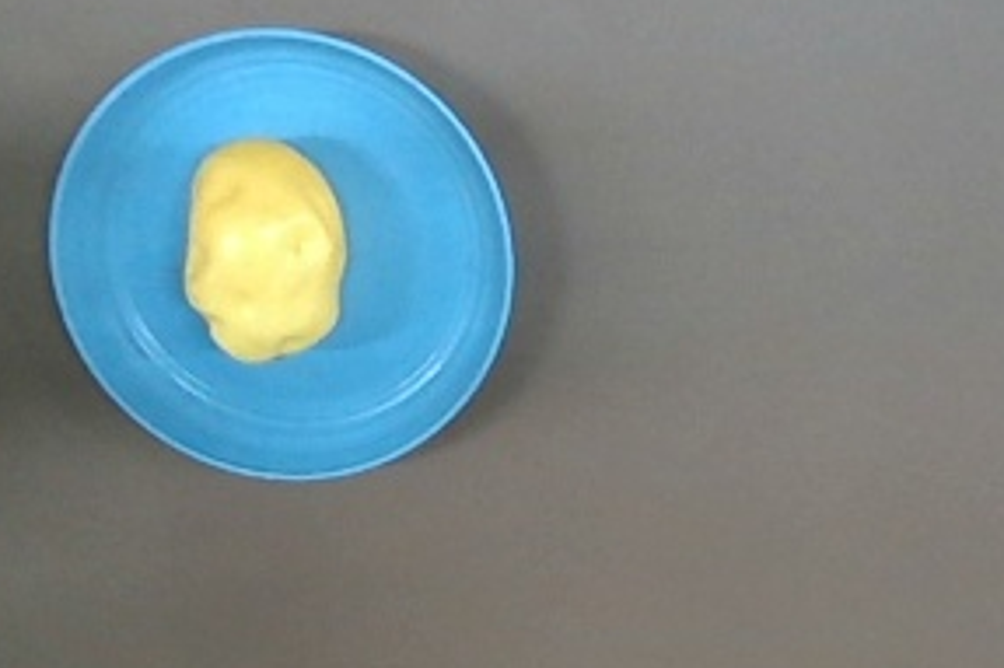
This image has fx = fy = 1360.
The plate at pixel (x=330, y=414) vs the lumpy yellow-orange potato: smaller in real life is the lumpy yellow-orange potato.
Toward the plate at pixel (x=330, y=414), the lumpy yellow-orange potato must move in the image in this vertical direction: down.
